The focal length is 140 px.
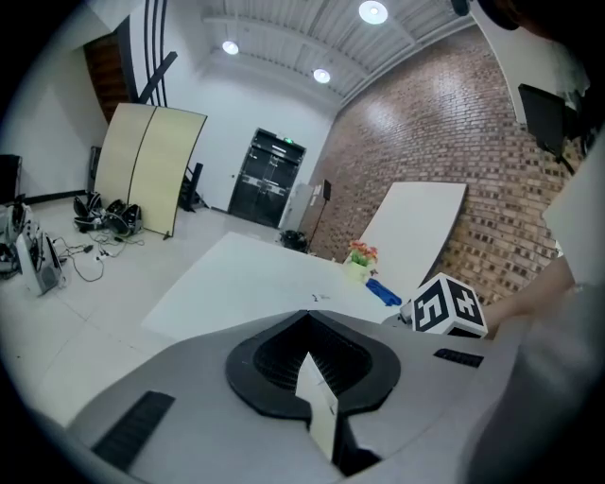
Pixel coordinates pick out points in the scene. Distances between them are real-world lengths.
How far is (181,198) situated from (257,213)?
8.269ft

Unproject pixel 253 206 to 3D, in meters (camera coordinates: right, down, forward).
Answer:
(-1.886, -1.233, 4.872)

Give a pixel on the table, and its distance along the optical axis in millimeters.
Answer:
(245, 280), 359 millimeters

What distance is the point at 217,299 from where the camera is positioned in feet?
0.842

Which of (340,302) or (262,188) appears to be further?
(262,188)

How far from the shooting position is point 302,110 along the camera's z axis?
414.6cm

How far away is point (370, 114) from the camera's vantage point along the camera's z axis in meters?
2.445

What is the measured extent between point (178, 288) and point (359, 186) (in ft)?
8.488

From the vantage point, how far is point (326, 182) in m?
2.787

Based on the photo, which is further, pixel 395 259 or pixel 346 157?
pixel 346 157

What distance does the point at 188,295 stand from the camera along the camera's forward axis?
0.748 feet

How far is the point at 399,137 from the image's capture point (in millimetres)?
1634

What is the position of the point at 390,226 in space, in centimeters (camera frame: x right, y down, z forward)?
(87.9, -15.1, 135.9)

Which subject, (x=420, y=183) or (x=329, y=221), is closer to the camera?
(x=420, y=183)

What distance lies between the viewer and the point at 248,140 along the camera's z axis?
158.79 inches

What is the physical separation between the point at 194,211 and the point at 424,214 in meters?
4.736

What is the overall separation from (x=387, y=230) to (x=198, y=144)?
571.3 cm

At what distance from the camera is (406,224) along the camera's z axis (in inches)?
47.39
